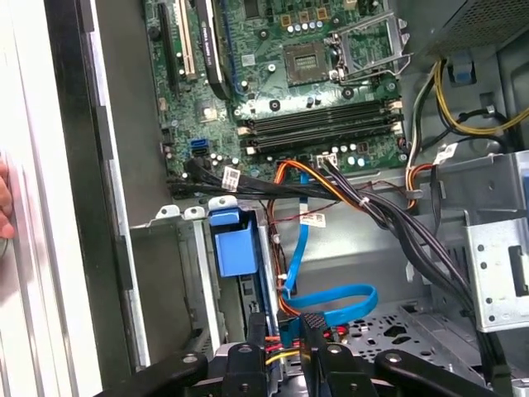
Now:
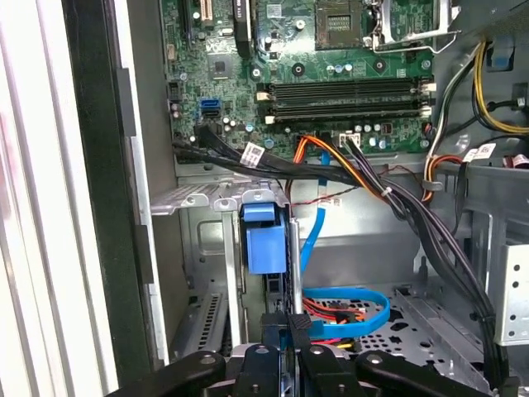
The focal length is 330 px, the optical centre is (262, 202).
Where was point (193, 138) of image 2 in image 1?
[185, 175]
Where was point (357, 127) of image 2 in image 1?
[334, 149]
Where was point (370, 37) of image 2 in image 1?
[336, 70]
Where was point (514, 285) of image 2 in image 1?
[482, 266]
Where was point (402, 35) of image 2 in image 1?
[364, 65]
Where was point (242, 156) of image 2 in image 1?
[223, 181]
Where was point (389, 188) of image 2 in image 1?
[366, 198]
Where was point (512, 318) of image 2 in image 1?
[489, 301]
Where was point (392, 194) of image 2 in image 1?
[370, 204]
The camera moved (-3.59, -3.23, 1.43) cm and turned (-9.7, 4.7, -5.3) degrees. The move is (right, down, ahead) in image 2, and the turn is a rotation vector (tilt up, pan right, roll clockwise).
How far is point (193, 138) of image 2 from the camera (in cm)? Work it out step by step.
Match in image 1: (185, 175)
Lens distortion: small
Without the rotation = (185, 175) rotated by (9.7, -4.7, 5.3) degrees = (159, 107)
Disparity in x = 159 − 193 = -34 px
Pixels from centre = 159 − 262 = -103 px
Depth = (focal length × move right − pixels from centre × move ahead) / disparity = (330 × (-3.59) − (-103) × 1.43) / (-34) = (-1184.7 − (-147.29)) / (-34) = -1037.41 / (-34) = 30.5 cm
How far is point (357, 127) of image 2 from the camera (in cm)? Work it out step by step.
Match in image 1: (334, 149)
Lens distortion: small
Without the rotation = (334, 149) rotated by (9.7, -4.7, 5.3) degrees = (316, 97)
Disparity in x = 316 − 357 = -41 px
Pixels from centre = 316 − 262 = 54 px
Depth = (focal length × move right − pixels from centre × move ahead) / disparity = (330 × (-3.59) − 54 × 1.43) / (-41) = (-1184.7 − 77.22) / (-41) = -1261.92 / (-41) = 30.8 cm
